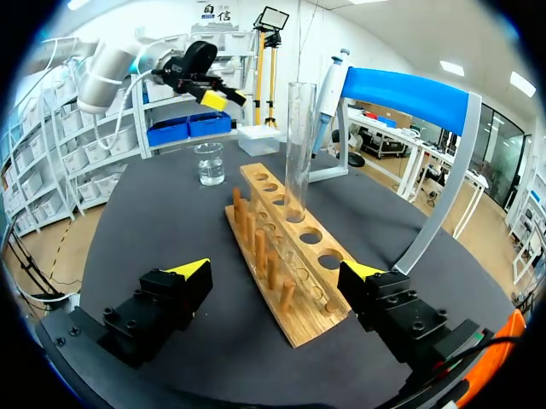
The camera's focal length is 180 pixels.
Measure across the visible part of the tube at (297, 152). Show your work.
Physical span: about 1.9 cm
Edge pixels: (287, 152), (311, 153)
Apparent span = sqrt((311 - 287)^2 + (153 - 152)^2) = 24 px
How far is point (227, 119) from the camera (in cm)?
154.6
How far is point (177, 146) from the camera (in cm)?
179.0
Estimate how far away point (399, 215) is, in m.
0.316
